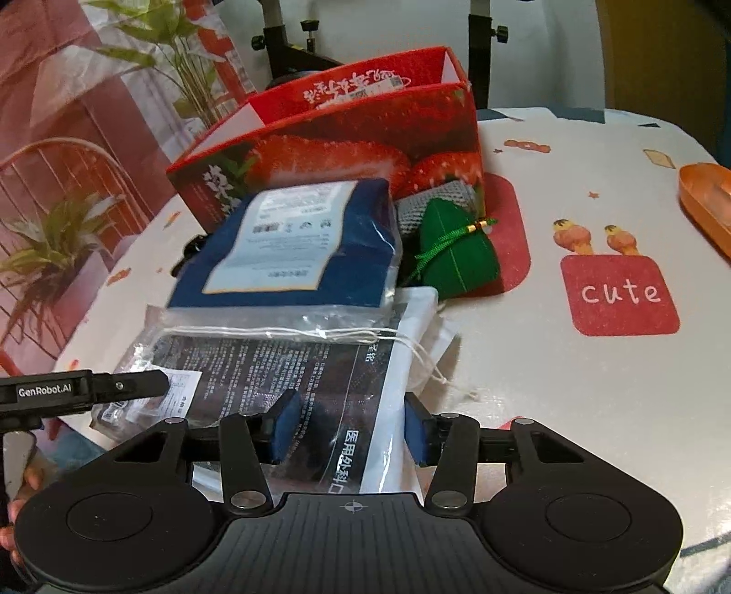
Less than 2 cm from the camera: is that where the spot at (457, 515) is?
A. Yes
B. No

B

Nearer to camera: the spot at (337, 222), or the spot at (478, 79)?
A. the spot at (337, 222)
B. the spot at (478, 79)

A

From this vantage point, how far off is the spot at (514, 341)?
A. 34.9 cm
B. 20.4 cm

B

Not the pixel distance, the real one: how far is the spot at (478, 79) from the spot at (528, 371)?
A. 88.8 cm
B. 192.7 cm
C. 418.0 cm

A

Range to the spot at (120, 223)?
A. 78.1 cm
B. 51.3 cm

B

Between the spot at (419, 65) and the spot at (528, 371), which is nearer the lens?
A. the spot at (528, 371)
B. the spot at (419, 65)

A

how far the spot at (419, 65) from the spot at (120, 223)
A. 104.8 cm
B. 56.6 cm
C. 30.5 cm

B

